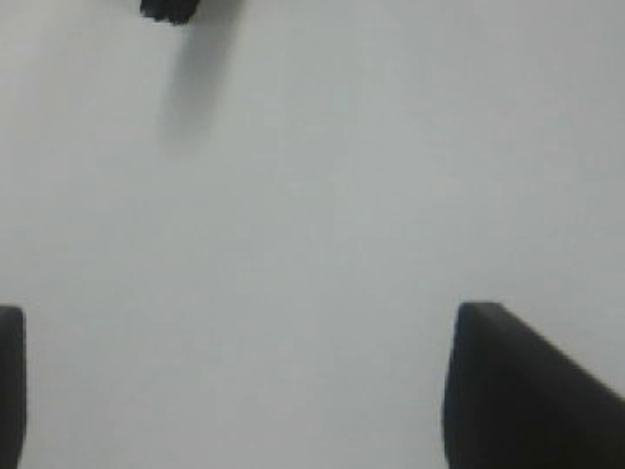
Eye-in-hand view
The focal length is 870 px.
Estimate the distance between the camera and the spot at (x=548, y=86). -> roughly 558 mm
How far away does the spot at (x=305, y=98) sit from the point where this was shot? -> roughly 528 mm
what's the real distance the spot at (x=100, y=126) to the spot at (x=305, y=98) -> roughly 125 mm
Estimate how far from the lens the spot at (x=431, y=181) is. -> roughly 498 mm
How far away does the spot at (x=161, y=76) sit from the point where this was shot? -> roughly 527 mm
